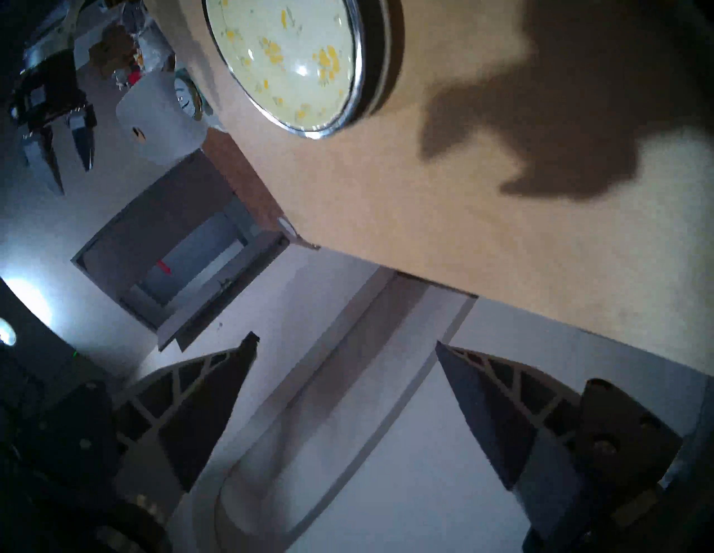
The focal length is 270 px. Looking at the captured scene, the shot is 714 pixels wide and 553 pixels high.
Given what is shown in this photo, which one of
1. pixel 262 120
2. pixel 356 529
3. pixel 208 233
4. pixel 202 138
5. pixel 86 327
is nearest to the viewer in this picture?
pixel 262 120

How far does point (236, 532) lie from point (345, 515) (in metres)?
0.87

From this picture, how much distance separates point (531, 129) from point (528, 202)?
0.202ft

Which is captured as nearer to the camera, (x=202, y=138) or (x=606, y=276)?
(x=606, y=276)

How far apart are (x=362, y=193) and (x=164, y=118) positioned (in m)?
1.32

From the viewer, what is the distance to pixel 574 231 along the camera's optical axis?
0.19 meters

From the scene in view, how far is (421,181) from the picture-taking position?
0.27 meters

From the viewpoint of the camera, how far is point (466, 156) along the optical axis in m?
0.22

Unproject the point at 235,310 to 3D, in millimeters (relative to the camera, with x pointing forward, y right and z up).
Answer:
(3095, -1342, -413)

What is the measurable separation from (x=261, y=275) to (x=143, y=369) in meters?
2.06

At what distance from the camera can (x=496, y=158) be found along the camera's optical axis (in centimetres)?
19.9

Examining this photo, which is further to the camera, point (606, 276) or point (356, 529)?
point (356, 529)

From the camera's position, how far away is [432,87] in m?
0.19

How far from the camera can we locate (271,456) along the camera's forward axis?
158.1cm

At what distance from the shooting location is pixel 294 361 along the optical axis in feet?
5.88

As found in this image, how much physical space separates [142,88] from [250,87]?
1.26 metres

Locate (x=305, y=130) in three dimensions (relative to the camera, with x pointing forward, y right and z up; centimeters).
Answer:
(25.6, -4.4, 14.2)

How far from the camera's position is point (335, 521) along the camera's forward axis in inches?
39.50

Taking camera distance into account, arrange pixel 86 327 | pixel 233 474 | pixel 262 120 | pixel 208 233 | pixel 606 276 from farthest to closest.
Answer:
pixel 208 233, pixel 86 327, pixel 233 474, pixel 262 120, pixel 606 276

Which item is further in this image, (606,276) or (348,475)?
(348,475)

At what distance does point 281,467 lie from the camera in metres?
1.50

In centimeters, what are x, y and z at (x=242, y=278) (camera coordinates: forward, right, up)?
(338.9, -138.1, -5.0)

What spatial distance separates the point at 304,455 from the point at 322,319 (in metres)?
0.87
